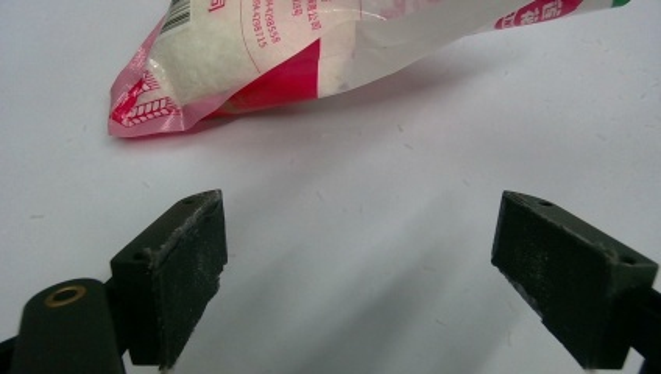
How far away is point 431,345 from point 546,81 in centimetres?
16.5

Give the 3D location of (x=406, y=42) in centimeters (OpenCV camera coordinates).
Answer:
(2.4, -4.7, 11.0)

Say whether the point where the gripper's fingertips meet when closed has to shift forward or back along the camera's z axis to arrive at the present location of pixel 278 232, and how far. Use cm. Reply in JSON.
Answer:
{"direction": "forward", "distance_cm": 2.1}

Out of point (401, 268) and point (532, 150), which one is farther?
point (532, 150)

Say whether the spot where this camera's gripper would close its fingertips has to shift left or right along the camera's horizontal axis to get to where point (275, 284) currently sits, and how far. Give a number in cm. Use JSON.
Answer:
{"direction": "left", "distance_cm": 3.0}

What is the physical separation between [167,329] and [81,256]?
0.082 m

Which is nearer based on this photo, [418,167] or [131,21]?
[418,167]

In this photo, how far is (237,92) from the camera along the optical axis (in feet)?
0.444

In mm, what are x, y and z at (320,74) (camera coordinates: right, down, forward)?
(-4, -42, 126)

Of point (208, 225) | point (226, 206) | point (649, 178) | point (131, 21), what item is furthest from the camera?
point (131, 21)

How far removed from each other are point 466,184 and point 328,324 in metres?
0.087

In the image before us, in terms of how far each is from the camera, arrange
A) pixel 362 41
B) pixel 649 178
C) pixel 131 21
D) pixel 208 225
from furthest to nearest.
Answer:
1. pixel 131 21
2. pixel 649 178
3. pixel 362 41
4. pixel 208 225

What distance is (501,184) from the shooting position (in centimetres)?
15.6

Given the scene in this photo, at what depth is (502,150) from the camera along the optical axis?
166mm

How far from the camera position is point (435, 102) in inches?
6.99

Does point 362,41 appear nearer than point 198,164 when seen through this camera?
Yes

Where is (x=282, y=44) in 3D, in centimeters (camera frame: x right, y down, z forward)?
(-1.7, -5.1, 12.0)

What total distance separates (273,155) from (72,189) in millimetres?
81

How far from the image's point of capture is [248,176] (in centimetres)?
14.5

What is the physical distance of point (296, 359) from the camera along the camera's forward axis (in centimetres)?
11.4

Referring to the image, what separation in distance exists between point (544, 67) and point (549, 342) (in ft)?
0.517

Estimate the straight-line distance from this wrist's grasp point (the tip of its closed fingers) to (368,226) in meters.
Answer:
0.027

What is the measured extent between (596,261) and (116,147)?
0.168 meters

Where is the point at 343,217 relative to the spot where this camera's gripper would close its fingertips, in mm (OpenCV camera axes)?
(-4, 5, 26)

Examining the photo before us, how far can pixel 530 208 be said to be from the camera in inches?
3.26

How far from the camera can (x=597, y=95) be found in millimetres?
193

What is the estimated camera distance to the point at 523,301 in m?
0.130
